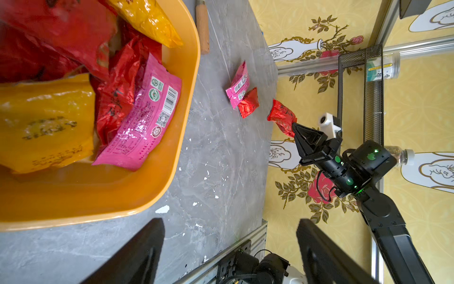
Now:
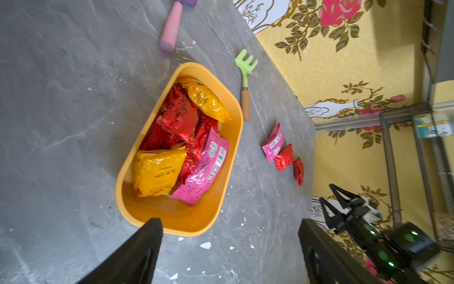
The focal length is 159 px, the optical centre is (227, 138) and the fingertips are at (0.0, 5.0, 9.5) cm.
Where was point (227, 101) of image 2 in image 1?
[173, 13]
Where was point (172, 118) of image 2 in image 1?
[36, 7]
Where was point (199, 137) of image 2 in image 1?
[124, 65]
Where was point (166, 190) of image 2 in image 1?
[81, 156]
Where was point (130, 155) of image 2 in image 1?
out of view
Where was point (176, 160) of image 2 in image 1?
[71, 104]
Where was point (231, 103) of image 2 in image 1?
[180, 17]
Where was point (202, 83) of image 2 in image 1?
out of view
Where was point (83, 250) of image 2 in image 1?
out of view
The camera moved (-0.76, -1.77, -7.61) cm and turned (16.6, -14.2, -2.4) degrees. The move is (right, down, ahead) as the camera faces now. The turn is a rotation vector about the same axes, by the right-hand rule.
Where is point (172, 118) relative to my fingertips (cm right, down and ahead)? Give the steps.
Same point in image 1: (36, 7)
Lens distortion: small
With the camera's turn undone = (36, 7) rotated by (-16.6, 14.2, 2.4) degrees = (132, 82)
Shift in x = 132 - 172 = -40 px
Pixels from centre = 132 - 227 = -95 px
Depth = (focal length · move right - pixels from centre · move ahead) / shift = (159 · (-0.76) - (-95) · (-7.61)) / (-40) = (-120.84 - 722.95) / (-40) = -843.79 / (-40) = 21.1 cm
Right of the camera ≈ -7.3 cm
Down from the camera ≈ -2.4 cm
From the fingertips = (right, down, depth) - fingertips = (-7.3, -2.4, 21.1) - (0.0, 5.0, 9.5) = (-7.3, -7.4, 11.6) cm
Would closing now pinch that exact spot? no
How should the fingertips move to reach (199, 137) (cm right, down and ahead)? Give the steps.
Same point in image 1: (124, 65)
Lens distortion: small, but non-square pixels can throw off triangulation
Estimated depth ≈ 26.2 cm
Right of the camera = (x - centre x) · depth / focal length = (199 - 227) · 26.2 / 159 = -4.6 cm
Down from the camera = (y - centre y) · depth / focal length = (137 - 138) · 26.2 / 159 = -0.2 cm
From the fingertips = (right, down, depth) - fingertips = (-4.6, -0.2, 26.2) - (0.0, 5.0, 9.5) = (-4.6, -5.2, 16.7) cm
Would closing now pinch that exact spot? no
